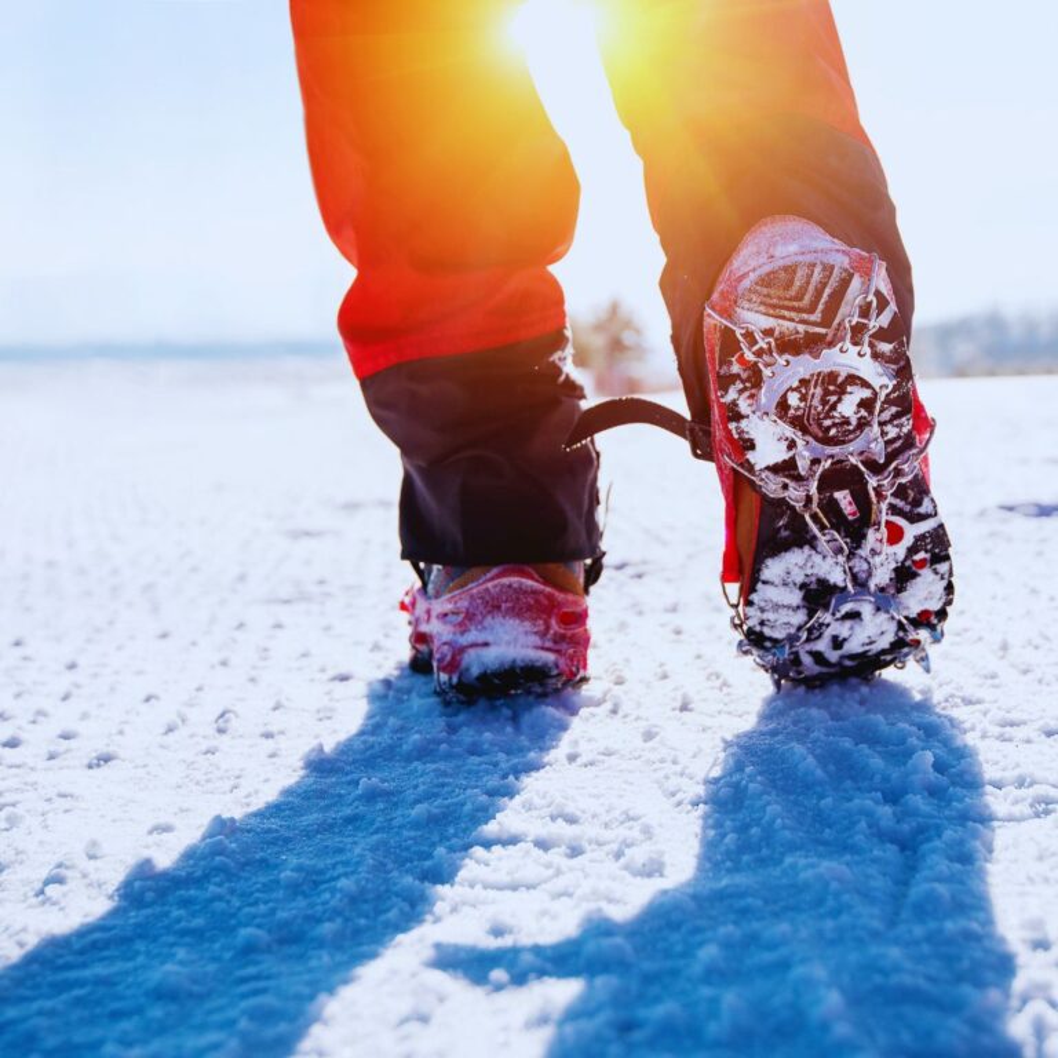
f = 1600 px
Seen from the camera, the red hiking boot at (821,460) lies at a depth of 86.7 cm.
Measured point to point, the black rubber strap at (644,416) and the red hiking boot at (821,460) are 14.7 cm apart.
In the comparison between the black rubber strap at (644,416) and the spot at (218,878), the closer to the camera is the spot at (218,878).
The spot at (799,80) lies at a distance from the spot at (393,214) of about 28.4 cm.
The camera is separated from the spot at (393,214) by 104.7 cm.
